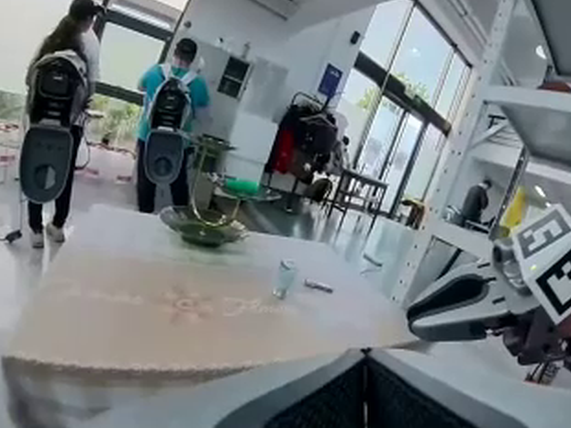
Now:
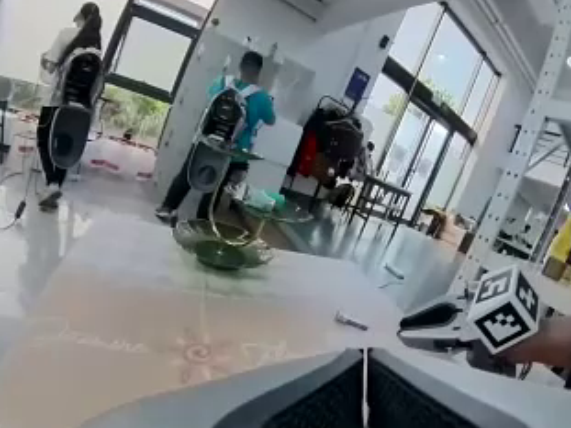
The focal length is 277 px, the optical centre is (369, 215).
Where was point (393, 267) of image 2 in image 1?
[373, 256]
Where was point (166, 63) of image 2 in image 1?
[140, 66]
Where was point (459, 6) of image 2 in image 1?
[429, 0]
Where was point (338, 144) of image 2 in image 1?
[313, 139]
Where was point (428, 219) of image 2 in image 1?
[407, 210]
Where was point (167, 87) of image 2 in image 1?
[142, 90]
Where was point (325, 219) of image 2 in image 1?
[305, 214]
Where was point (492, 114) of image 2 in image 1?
[465, 105]
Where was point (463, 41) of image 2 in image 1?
[434, 34]
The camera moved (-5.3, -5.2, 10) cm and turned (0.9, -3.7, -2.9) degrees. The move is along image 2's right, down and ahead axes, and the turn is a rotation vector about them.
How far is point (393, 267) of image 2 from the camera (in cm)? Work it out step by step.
Match in image 1: (373, 256)
Lens distortion: small
Corrected for the turn = (373, 256) rotated by (-0.9, 3.7, 2.9) degrees = (389, 261)
Shift in y = 261 − 267 = -6 px, too small to triangulate
Estimated depth ≈ 288.4 cm
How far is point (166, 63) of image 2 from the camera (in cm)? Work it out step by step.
Match in image 1: (140, 66)
Lens distortion: too large to triangulate
Estimated depth ≈ 258.6 cm
